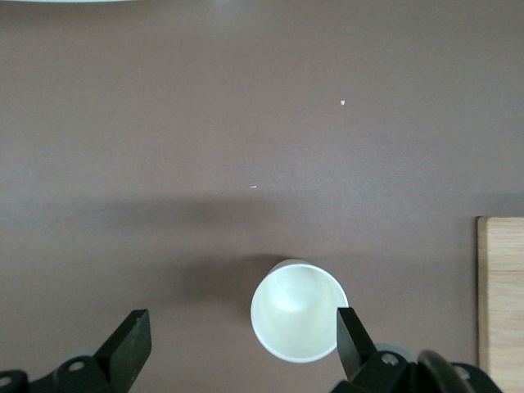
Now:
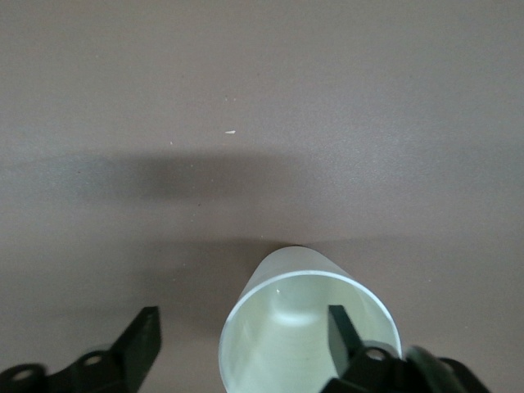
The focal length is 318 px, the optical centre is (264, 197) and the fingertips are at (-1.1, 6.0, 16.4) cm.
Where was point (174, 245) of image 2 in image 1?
[213, 258]
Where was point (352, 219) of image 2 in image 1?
[330, 242]
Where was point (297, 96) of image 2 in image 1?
[295, 165]
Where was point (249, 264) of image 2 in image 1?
[263, 270]
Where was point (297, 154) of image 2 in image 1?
[295, 200]
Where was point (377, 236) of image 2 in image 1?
[346, 253]
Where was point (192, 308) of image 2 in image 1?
[224, 300]
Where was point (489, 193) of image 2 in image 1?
[423, 225]
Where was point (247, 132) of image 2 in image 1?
[264, 186]
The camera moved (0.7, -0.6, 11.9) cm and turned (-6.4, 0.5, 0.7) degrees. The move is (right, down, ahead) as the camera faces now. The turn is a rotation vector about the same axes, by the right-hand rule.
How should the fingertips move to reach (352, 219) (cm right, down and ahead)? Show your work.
Match in image 1: (330, 242)
Lens distortion: small
Corrected for the turn = (330, 242) rotated by (6.4, -0.5, -0.7) degrees = (327, 205)
Shift in x = 327 - 352 = -25 px
Pixels from centre = 327 - 264 = 63 px
Depth = (focal length · move right - pixels from centre · move ahead) / shift = (318 · 0.7 - 63 · 11.9) / (-25) = (222.6 - 749.7) / (-25) = -527.1 / (-25) = 21.1 cm
Right of the camera = (x - centre x) · depth / focal length = (352 - 264) · 21.1 / 318 = 5.8 cm
Down from the camera = (y - centre y) · depth / focal length = (219 - 197) · 21.1 / 318 = 1.5 cm
From the fingertips = (right, down, depth) - fingertips = (5.8, 1.5, 21.1) - (-1.1, 6.0, 16.4) = (6.9, -4.5, 4.7) cm
Between the fingers? no
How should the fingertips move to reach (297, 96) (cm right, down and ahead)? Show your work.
Match in image 1: (295, 165)
Lens distortion: small
Corrected for the turn = (295, 165) rotated by (6.4, -0.5, -0.7) degrees = (292, 128)
Shift in y = 128 - 96 = 32 px
Pixels from centre = 128 - 197 = -69 px
Depth = (focal length · move down - pixels from centre · move ahead) / shift = (318 · (-0.6) - (-69) · 11.9) / 32 = (-190.8 - (-821.1)) / 32 = 630.3 / 32 = 19.7 cm
Right of the camera = (x - centre x) · depth / focal length = (297 - 264) · 19.7 / 318 = 2.0 cm
Down from the camera = (y - centre y) · depth / focal length = (96 - 197) · 19.7 / 318 = -6.3 cm
From the fingertips = (right, down, depth) - fingertips = (2.0, -6.3, 19.7) - (-1.1, 6.0, 16.4) = (3.1, -12.3, 3.3) cm
Between the fingers? no
